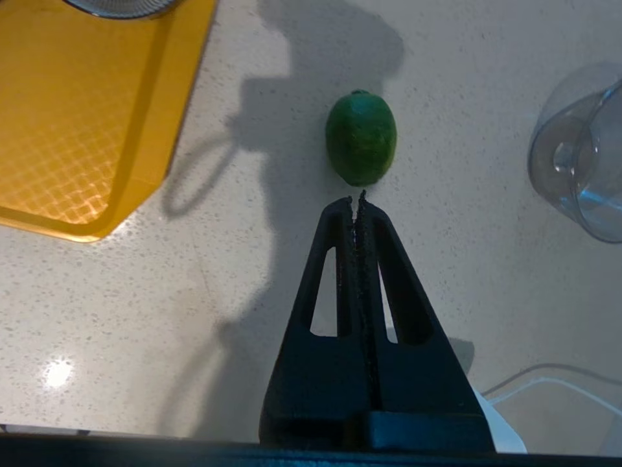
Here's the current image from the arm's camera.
(1) Distance, the surface at column 402, row 65 to the surface at column 289, row 175 (millimetres)?
Solution: 157 mm
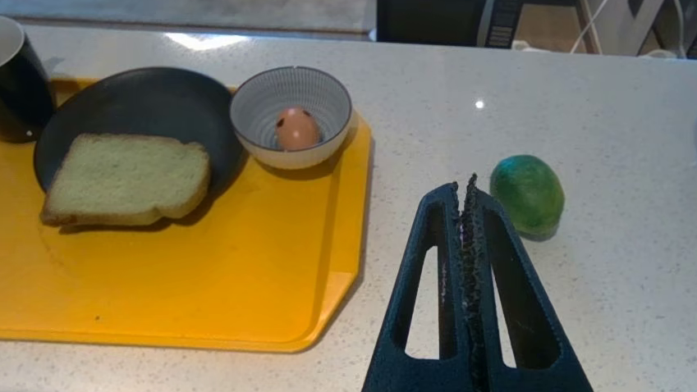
(2) Distance, the surface at column 571, row 16 to the lime at column 528, row 193 (millimetres)?
Solution: 2066 mm
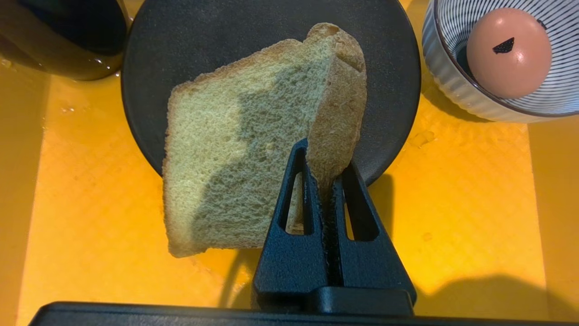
(3) Distance, the striped bowl at column 452, row 86 to the bread at column 244, row 149 (millimetres)?
Solution: 128 mm
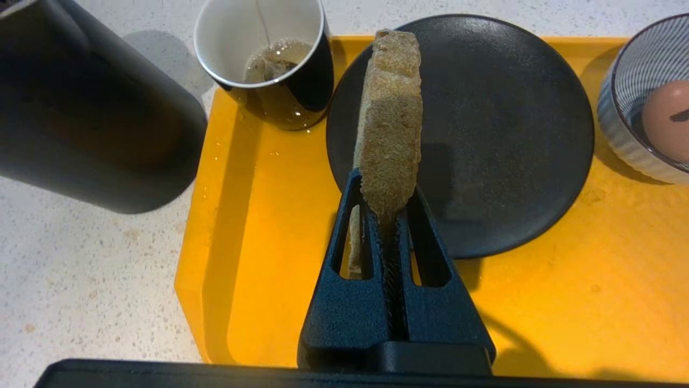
(4) Distance, the surface at column 314, row 192 to the bread at column 390, row 118 (millimetres)?
Solution: 205 mm
